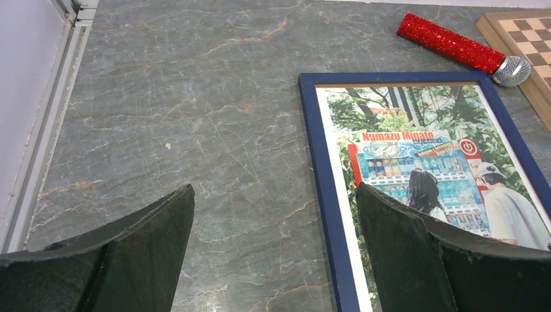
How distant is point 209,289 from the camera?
0.319 m

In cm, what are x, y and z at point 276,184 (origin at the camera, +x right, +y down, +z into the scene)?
(-0.5, 3.7, 38.3)

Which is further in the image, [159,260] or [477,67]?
[477,67]

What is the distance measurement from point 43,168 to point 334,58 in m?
0.467

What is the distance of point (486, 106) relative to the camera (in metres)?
0.466

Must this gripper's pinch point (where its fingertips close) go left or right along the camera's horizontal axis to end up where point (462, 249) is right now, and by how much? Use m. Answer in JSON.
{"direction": "right", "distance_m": 0.047}

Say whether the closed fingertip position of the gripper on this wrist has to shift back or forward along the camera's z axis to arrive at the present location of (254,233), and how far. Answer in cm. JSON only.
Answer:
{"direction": "forward", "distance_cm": 20.2}

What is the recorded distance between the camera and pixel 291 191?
1.247ft

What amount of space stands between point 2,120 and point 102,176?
16.4 centimetres

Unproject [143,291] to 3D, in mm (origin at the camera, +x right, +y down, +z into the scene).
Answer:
(-45, 44, 92)

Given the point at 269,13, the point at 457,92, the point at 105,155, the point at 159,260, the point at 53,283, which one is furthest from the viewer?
the point at 269,13

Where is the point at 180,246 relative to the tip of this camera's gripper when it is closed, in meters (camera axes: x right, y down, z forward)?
(-0.043, 0.022, -0.022)

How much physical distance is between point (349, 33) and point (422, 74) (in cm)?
15.4

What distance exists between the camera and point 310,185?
0.387 meters

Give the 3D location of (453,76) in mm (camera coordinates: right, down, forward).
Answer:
(301, -140, 483)

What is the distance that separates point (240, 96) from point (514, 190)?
426 mm

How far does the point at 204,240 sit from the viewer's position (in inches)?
13.45

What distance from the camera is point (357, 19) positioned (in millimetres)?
548

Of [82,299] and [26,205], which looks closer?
[82,299]

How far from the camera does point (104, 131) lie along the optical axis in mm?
394

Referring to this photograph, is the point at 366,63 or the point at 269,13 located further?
the point at 269,13

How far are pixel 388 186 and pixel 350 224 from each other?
0.080 m

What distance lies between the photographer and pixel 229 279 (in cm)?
32.5

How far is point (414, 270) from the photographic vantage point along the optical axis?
3.49 inches

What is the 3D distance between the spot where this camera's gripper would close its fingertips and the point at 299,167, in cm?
24.9

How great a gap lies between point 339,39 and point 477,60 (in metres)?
0.244

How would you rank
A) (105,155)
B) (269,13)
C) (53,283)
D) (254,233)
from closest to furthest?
(53,283)
(254,233)
(105,155)
(269,13)
